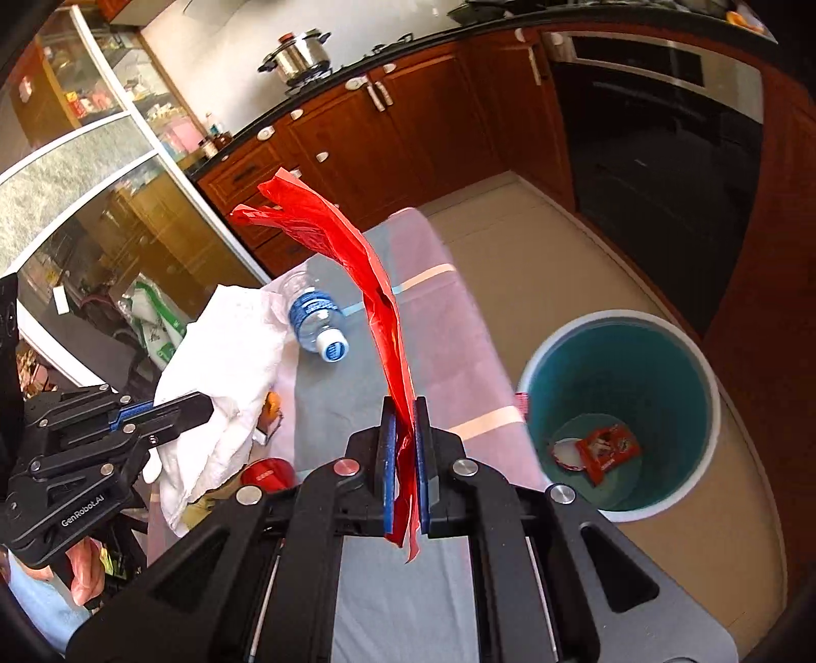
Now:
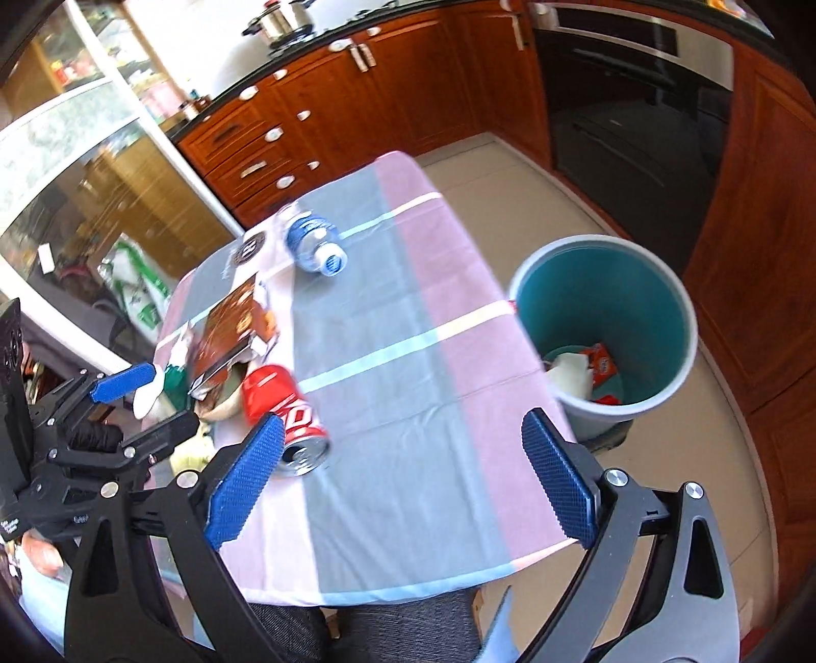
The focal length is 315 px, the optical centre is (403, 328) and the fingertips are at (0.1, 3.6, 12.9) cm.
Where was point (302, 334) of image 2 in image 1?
[304, 423]
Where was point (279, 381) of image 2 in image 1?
[278, 477]
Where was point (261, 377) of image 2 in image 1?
[261, 471]
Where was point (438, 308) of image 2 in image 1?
[442, 410]
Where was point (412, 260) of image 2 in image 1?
[418, 350]
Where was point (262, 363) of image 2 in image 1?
[264, 447]
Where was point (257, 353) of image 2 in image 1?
[257, 442]
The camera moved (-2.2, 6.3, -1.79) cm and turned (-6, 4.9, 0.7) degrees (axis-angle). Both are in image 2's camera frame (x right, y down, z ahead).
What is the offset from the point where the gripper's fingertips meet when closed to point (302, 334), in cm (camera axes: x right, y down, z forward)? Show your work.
In image 1: (304, 423)
Lens distortion: too large to triangulate
Depth by eye ≈ 34.1 cm
Right of the camera ≈ -11.4 cm
Down from the camera ≈ 0.7 cm
Offset = (right, down, depth) - fingertips = (-11.4, 0.7, 34.1) - (0.1, 3.6, 12.9) = (-11.5, -2.9, 21.2) cm
Would the fingertips close on that exact spot? no
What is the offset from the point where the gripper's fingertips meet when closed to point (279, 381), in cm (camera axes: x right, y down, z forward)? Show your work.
In image 1: (278, 477)
Lens distortion: too large to triangulate
Depth by eye ≈ 25.9 cm
Right of the camera ≈ -10.9 cm
Down from the camera ≈ 4.6 cm
Offset = (right, down, depth) - fingertips = (-10.9, 4.6, 25.9) - (0.1, 3.6, 12.9) = (-11.0, 1.0, 13.0) cm
Would the fingertips close on that exact spot? no
